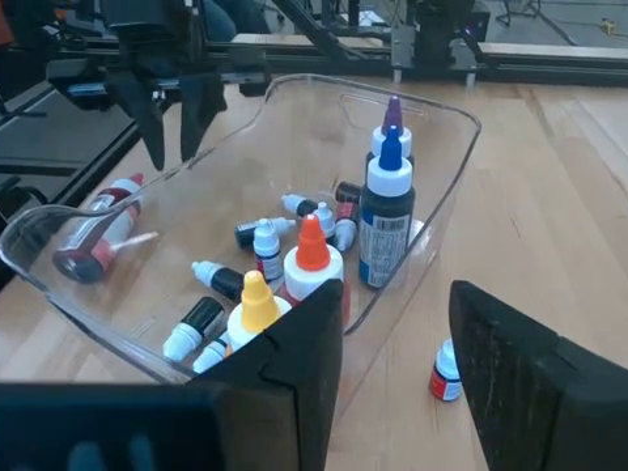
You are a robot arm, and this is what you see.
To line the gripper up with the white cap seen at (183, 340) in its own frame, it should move 12 cm to the left and 9 cm down.
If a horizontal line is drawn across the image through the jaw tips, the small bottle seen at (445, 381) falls below it.
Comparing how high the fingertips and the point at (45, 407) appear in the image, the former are higher.
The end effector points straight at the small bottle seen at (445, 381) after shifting 4 cm to the right and 10 cm down.
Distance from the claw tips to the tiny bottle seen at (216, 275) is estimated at 22 cm.
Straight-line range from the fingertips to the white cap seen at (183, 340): 19 cm.
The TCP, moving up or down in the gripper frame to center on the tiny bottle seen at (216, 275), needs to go 8 cm down.
